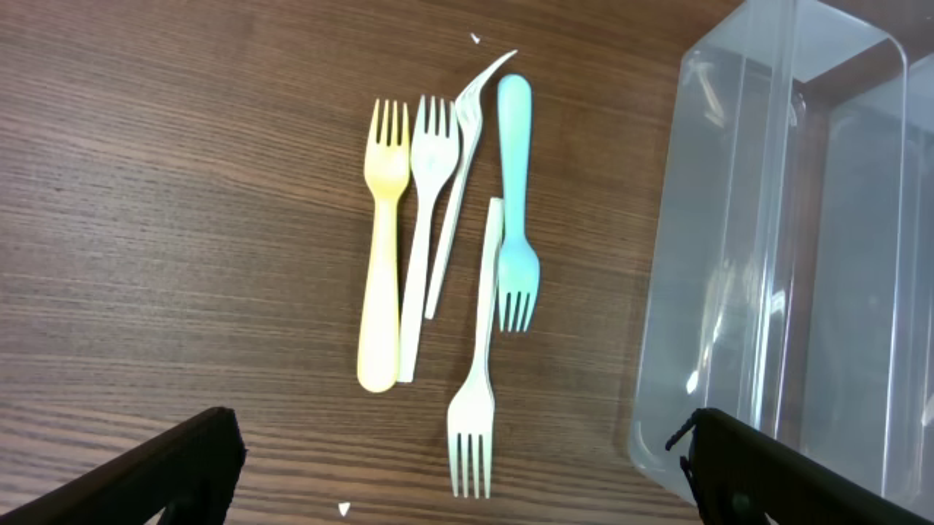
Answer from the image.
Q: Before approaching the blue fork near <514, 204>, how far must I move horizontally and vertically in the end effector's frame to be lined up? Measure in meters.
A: Right: 0.028 meters and down: 0.022 meters.
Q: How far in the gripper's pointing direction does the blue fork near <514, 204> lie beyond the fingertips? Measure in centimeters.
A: 20.2 centimeters.
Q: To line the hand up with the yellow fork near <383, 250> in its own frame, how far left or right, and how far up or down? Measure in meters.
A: Left: 0.046 meters and down: 0.036 meters.
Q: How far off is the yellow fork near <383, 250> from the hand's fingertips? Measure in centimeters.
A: 17.7 centimeters.
